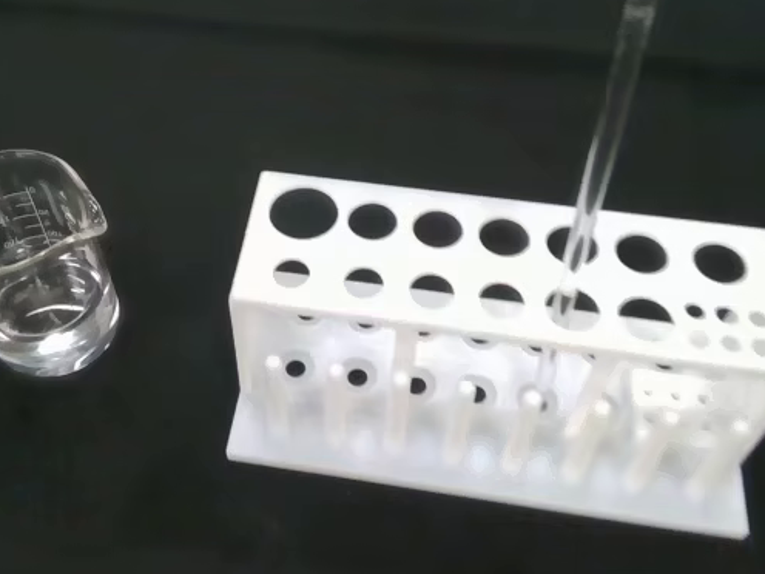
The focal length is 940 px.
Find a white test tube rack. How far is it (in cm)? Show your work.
Location: (394, 324)
Edge pixels: (494, 501), (535, 203)
Span in the image = sqrt((535 - 494)**2 + (501 - 203)**2) = 301 px
Actual span ~ 13.3 cm
Depth = focal length * actual span / span in the image = 940 * 13.3 / 301 = 41.5 cm
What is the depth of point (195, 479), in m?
0.430
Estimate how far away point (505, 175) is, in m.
0.543
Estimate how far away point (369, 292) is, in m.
0.395
